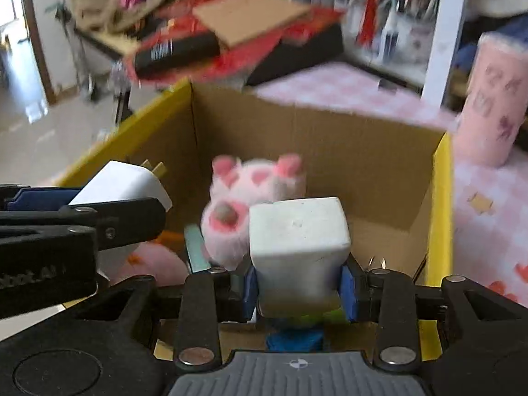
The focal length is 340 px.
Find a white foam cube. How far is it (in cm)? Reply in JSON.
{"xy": [298, 251], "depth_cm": 11.4}
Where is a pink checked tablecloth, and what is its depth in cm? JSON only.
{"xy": [516, 200], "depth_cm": 36.9}
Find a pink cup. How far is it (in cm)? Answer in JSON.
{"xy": [495, 99], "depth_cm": 36.6}
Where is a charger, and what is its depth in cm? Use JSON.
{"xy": [121, 184], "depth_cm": 14.1}
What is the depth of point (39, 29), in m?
1.71
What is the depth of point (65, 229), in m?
0.08
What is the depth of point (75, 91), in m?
2.13
